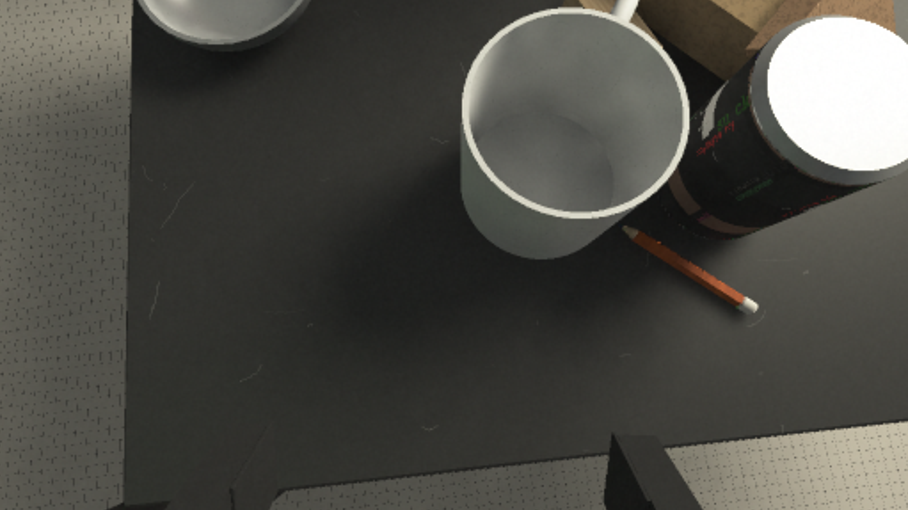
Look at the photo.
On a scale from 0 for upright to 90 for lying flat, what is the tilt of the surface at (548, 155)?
Roughly 90°.
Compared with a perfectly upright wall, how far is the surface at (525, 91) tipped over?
Roughly 0°.
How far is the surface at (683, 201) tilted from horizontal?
Roughly 90°.
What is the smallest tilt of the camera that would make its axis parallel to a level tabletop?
Roughly 79°.
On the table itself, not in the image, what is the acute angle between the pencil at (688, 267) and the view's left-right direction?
Roughly 34°.
